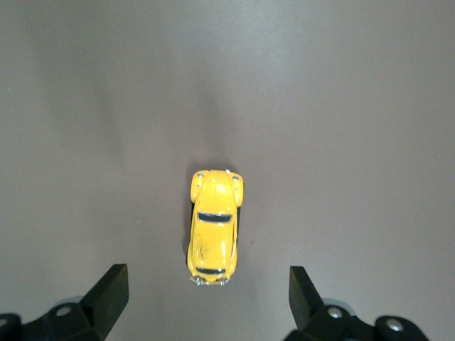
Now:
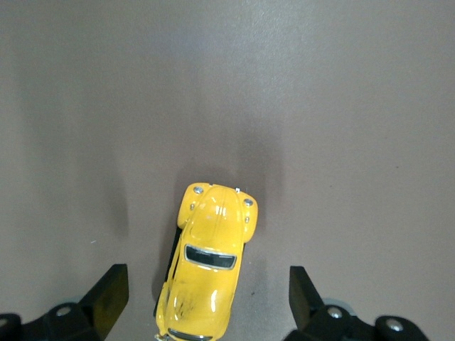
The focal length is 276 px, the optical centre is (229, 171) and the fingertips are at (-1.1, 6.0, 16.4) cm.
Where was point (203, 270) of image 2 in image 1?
[211, 226]
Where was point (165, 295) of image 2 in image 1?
[190, 249]
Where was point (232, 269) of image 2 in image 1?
[230, 223]
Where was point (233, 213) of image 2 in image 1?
[226, 186]
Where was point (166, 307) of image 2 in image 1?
[192, 255]
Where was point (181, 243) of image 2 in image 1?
[195, 212]
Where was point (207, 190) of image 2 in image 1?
[206, 174]
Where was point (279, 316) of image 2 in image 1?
[274, 256]
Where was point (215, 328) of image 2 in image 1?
[226, 262]
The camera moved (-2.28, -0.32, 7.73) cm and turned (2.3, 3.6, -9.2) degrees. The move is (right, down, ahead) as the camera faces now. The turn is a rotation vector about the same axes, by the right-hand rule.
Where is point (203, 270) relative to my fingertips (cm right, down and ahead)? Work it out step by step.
Match in image 1: (211, 226)
Lens distortion: small
Without the rotation = (211, 226) rotated by (-2.3, -3.6, 9.2) degrees = (184, 233)
Parallax in y = 233 - 270 = -37 px
Pixels from centre = 233 - 171 = 62 px
Depth = (focal length · move down - pixels from centre · move ahead) / parallax = (276 · (-0.32) - 62 · 7.73) / (-37) = (-88.32 - 479.26) / (-37) = -567.58 / (-37) = 15.3 cm
Right of the camera = (x - centre x) · depth / focal length = (203 - 229) · 15.3 / 276 = -1.4 cm
Down from the camera = (y - centre y) · depth / focal length = (270 - 171) · 15.3 / 276 = 5.5 cm
From the fingertips = (right, down, depth) - fingertips = (-1.4, 5.5, 15.3) - (-1.1, 6.0, 16.4) = (-0.3, -0.5, -1.1) cm
Between the fingers? yes
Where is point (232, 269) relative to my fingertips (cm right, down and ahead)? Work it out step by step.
Match in image 1: (230, 223)
Lens distortion: small
Without the rotation = (230, 223) rotated by (-2.3, -3.6, 9.2) degrees = (203, 233)
Parallax in y = 233 - 269 = -36 px
Pixels from centre = 233 - 171 = 62 px
Depth = (focal length · move down - pixels from centre · move ahead) / parallax = (276 · (-0.32) - 62 · 7.73) / (-36) = (-88.32 - 479.26) / (-36) = -567.58 / (-36) = 15.8 cm
Right of the camera = (x - centre x) · depth / focal length = (232 - 229) · 15.8 / 276 = 0.2 cm
Down from the camera = (y - centre y) · depth / focal length = (269 - 171) · 15.8 / 276 = 5.6 cm
From the fingertips = (right, down, depth) - fingertips = (0.2, 5.6, 15.8) - (-1.1, 6.0, 16.4) = (1.3, -0.4, -0.6) cm
Between the fingers? yes
